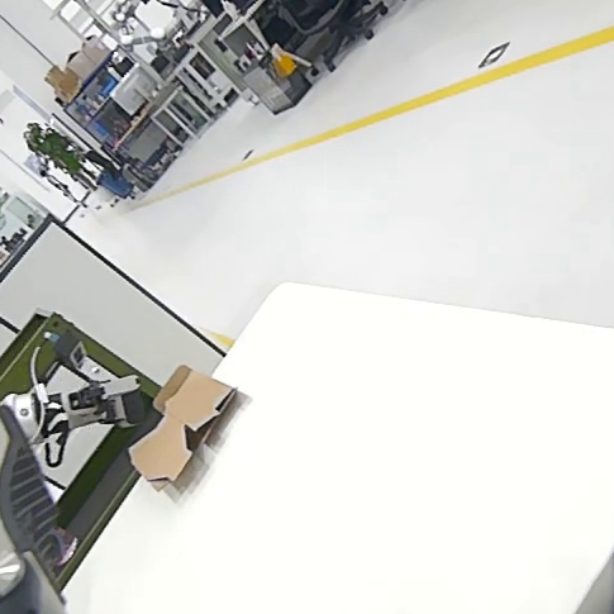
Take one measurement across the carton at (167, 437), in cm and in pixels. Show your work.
Real span ≈ 14.8 cm
Opposite edges: (142, 478), (206, 375)
Span in the image = √((206 − 142)² + (478 − 375)²) = 121 px
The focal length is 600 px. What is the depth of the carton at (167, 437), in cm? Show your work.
Depth = focal length × real span / span in the image = 600 × 14.8 / 121 = 73.4 cm
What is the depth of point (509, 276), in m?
1.593
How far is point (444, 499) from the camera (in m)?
0.427
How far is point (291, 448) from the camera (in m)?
0.602
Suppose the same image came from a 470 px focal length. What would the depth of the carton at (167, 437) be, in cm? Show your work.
Depth = focal length × real span / span in the image = 470 × 14.8 / 121 = 57.5 cm
